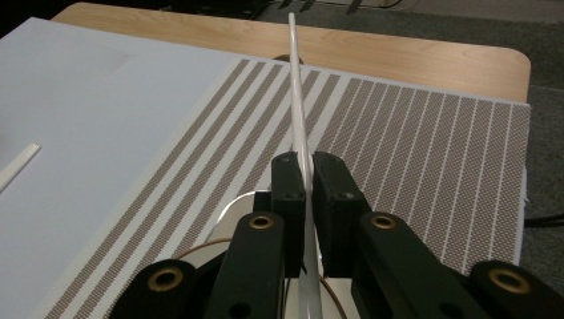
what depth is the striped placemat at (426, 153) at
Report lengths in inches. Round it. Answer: 9in
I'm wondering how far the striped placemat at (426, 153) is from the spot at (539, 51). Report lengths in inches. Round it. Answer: 53in
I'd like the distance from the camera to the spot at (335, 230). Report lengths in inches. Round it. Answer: 3in
